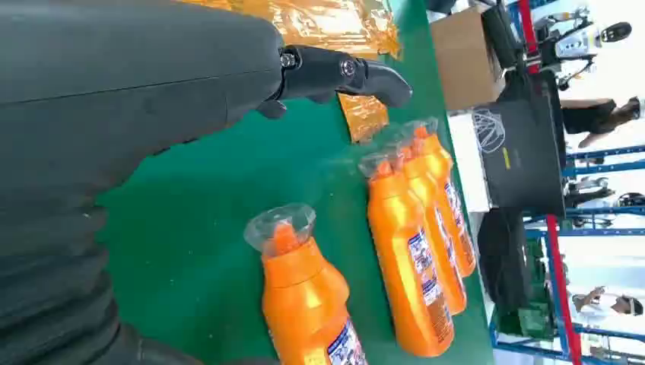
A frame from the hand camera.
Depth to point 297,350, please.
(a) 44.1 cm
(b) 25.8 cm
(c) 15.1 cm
(b)
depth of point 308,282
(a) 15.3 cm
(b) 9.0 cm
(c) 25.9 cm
(c)
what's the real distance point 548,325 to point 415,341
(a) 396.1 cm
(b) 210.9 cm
(b)
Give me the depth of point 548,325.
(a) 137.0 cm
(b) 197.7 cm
(b)
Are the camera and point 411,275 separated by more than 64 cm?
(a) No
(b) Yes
(a)
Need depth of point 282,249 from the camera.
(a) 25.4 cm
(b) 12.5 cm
(a)
